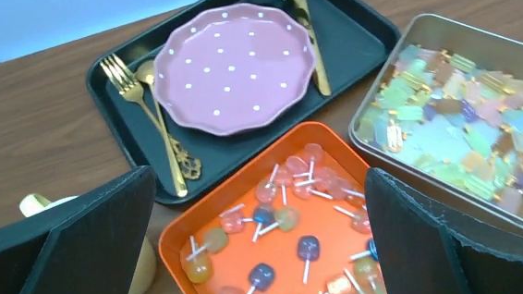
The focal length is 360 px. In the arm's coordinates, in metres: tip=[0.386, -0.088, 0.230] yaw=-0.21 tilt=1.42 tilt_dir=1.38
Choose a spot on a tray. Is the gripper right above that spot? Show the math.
Tray: at (357, 37)
Where the gripper would land: (297, 270)
Gap right in the picture ≈ 0.084 m
Gap up in the picture ≈ 0.276 m
Picture right, in the arm's axes = (cos(yaw), sin(yaw)) = (cos(-0.21), sin(-0.21)) = (0.978, -0.208)
Picture up, in the arm's axes = (-sin(yaw), cos(yaw)) = (0.208, 0.978)
Move = gap right * picture right + gap up * picture up = 0.084 * (0.978, -0.208) + 0.276 * (0.208, 0.978) = (0.140, 0.252) m
New position = tip + move = (0.386, -0.088) + (0.140, 0.252) = (0.526, 0.164) m
Length of the move = sqrt(0.140^2 + 0.252^2) = 0.288 m
Lined up (within 0.02 m)? 0.288 >= 0.02, so no
